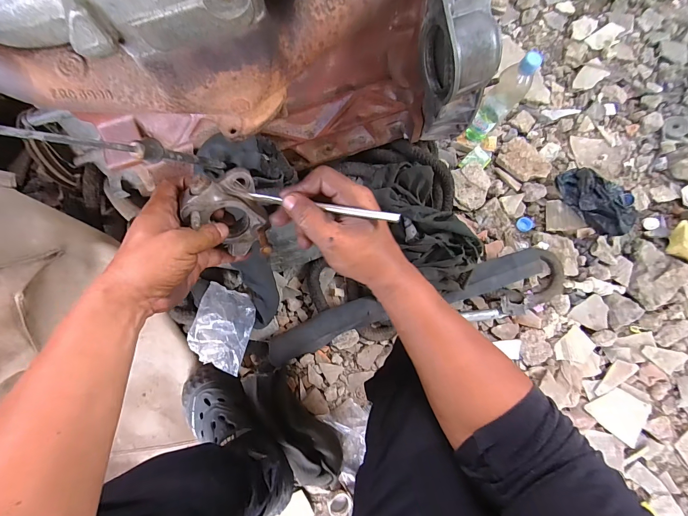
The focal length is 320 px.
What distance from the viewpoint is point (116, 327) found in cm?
24.0

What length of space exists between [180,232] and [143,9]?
0.479 feet

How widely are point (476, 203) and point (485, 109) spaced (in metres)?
0.198

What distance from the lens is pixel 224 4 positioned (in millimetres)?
199

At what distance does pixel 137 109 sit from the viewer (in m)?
0.284

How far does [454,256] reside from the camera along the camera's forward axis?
0.592 m

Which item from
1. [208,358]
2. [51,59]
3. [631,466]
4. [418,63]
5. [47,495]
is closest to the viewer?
[47,495]

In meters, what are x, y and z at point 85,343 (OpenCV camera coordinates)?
(-0.181, 0.060, 0.225)

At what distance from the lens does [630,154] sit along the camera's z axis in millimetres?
792

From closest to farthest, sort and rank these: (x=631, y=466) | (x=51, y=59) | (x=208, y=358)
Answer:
1. (x=51, y=59)
2. (x=208, y=358)
3. (x=631, y=466)

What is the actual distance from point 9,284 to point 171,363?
10.46 inches

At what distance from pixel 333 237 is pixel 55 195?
794 mm

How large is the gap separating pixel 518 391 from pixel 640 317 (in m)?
0.660

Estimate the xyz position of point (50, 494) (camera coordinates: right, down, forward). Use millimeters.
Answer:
(-162, 131, 178)

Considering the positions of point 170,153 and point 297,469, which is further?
point 297,469

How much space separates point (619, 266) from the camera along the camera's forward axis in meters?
0.719

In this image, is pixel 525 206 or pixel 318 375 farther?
pixel 525 206

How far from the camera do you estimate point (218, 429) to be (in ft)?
1.814

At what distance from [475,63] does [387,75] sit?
0.135m

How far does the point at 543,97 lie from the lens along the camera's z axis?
2.667 feet

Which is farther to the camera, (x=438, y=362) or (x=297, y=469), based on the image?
(x=297, y=469)

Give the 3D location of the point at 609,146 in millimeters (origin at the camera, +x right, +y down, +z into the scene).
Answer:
(654, -276, 794)

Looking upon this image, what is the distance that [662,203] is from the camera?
2.516ft
